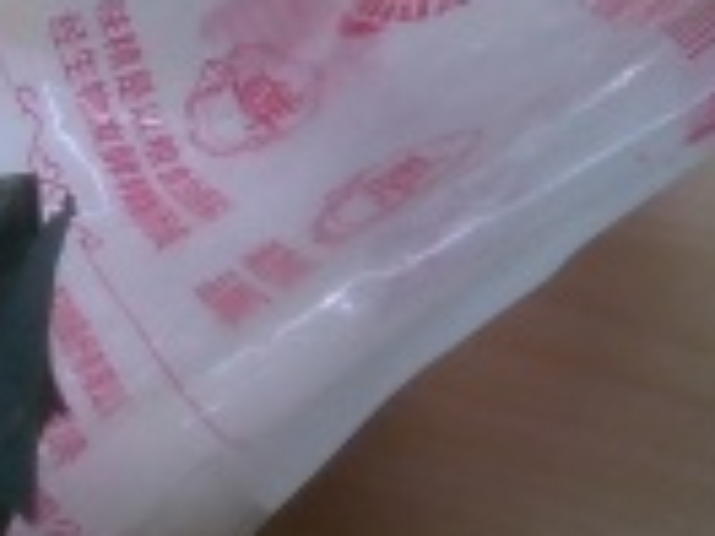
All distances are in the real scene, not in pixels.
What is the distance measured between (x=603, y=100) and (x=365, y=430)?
0.069 meters

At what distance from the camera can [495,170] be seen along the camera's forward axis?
0.121m

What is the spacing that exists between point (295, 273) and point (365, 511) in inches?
2.15

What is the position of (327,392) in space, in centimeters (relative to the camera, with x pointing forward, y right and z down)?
(11.3, -0.3, 1.2)

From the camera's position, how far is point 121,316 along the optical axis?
121 millimetres

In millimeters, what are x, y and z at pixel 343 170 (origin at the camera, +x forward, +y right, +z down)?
(132, -2, -11)

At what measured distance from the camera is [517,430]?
0.169 m

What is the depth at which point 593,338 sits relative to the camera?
0.176 m

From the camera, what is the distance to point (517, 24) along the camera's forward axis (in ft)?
0.443

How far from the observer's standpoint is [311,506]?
0.547ft

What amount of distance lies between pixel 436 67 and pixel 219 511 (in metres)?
0.056

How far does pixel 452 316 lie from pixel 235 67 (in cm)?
5.3

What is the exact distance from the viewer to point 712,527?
6.22 inches

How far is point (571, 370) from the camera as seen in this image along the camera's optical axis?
0.568 feet

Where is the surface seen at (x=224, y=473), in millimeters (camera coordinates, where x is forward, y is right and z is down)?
(113, -13, 19)

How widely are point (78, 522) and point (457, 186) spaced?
0.162 feet

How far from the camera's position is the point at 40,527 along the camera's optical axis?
0.102 metres
